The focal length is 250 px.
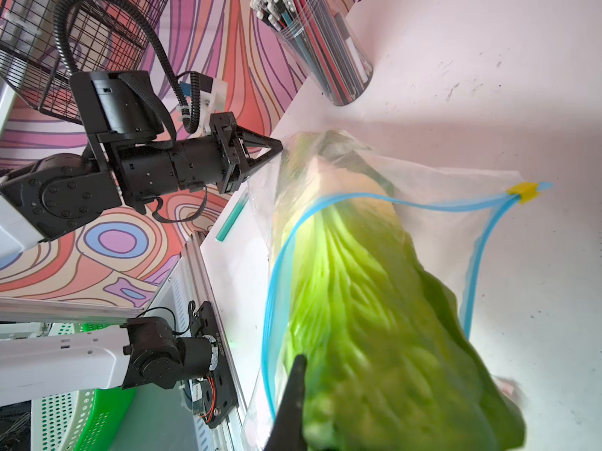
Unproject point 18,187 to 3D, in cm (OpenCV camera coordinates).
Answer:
(-24.8, -3.1, 23.2)

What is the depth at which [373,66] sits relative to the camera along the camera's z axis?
41.2 cm

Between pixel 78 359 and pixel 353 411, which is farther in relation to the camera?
pixel 78 359

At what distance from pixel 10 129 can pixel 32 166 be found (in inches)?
10.13

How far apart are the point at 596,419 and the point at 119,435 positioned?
2.783ft

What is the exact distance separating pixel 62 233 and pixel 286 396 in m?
0.303

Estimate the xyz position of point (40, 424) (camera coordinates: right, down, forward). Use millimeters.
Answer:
(-551, 394, 558)

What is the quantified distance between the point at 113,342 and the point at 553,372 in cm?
47.3

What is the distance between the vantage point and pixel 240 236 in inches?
20.71

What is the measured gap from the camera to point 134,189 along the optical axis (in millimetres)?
293

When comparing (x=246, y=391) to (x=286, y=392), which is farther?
(x=246, y=391)

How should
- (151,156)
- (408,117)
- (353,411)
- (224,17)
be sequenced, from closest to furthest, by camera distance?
(353,411)
(151,156)
(408,117)
(224,17)

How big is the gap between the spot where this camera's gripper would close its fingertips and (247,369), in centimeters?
36.3

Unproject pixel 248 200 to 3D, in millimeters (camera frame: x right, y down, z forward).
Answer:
(-112, -50, 544)

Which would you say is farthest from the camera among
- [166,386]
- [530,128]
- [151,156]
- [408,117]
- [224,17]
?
[224,17]

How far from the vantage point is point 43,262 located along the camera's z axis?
1.770ft

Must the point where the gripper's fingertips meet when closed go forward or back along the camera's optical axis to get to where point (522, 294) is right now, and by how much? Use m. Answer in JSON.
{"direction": "forward", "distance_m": 0.117}

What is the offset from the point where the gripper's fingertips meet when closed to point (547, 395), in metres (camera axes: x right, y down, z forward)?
(0.186, 0.072, 0.092)

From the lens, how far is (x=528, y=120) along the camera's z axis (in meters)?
0.246

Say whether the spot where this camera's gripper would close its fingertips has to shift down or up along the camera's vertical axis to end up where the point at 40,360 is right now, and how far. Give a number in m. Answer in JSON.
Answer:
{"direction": "down", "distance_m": 0.093}

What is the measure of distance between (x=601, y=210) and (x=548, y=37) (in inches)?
7.26

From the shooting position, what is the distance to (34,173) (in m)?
0.243

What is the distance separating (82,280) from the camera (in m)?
0.598

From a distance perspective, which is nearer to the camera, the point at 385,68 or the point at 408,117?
the point at 408,117

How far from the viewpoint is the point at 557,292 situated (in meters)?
0.198

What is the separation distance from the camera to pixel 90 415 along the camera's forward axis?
53.5cm

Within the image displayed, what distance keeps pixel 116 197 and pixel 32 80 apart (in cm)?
28.7
